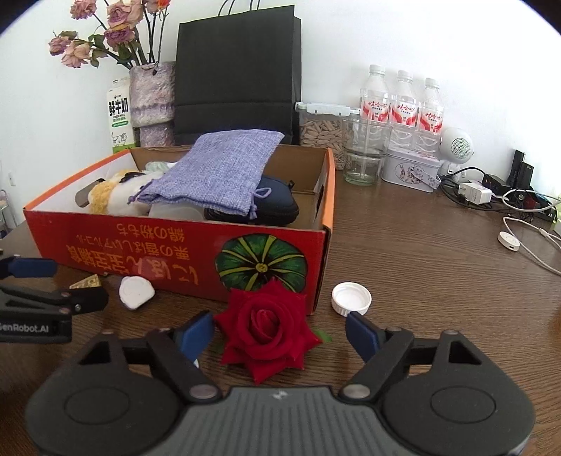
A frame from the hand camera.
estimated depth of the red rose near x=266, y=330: 5.3 inches
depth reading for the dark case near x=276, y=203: 8.0 inches
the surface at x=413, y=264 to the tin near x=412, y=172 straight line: 10.3 inches
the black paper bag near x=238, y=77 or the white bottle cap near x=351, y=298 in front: the white bottle cap
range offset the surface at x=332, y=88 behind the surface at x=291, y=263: 12.8 inches
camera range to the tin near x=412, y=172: 16.4 inches
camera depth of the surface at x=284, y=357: 5.4 inches
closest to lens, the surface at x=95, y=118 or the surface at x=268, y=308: the surface at x=268, y=308
